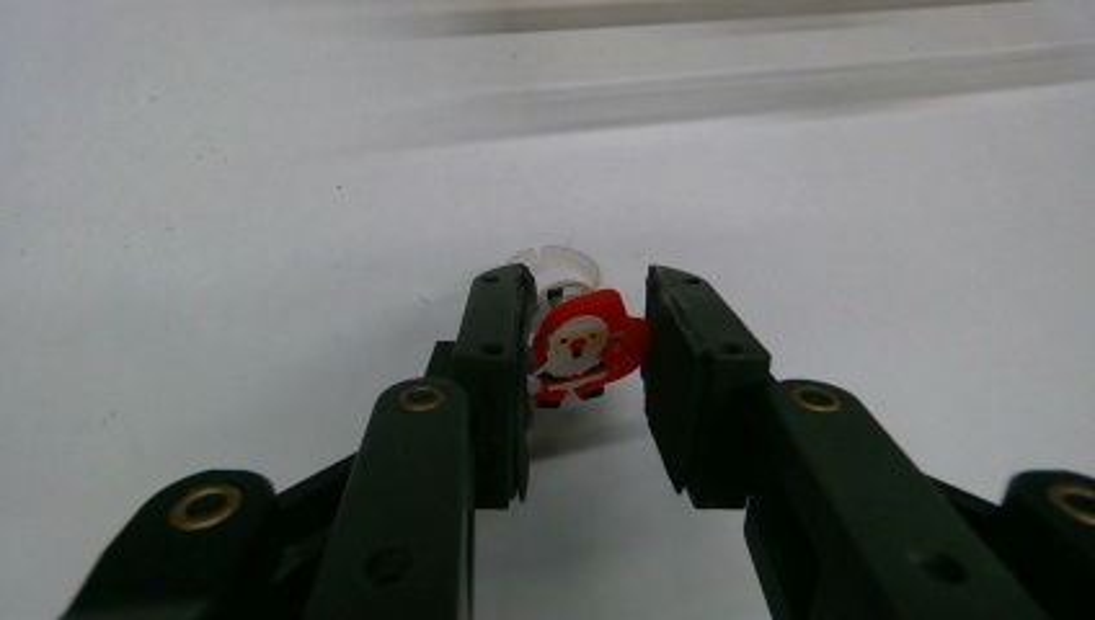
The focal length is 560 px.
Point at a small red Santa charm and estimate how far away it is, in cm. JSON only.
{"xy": [590, 342], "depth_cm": 9.8}
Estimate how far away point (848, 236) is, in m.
0.15
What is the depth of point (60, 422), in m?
0.11
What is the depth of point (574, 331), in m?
0.10
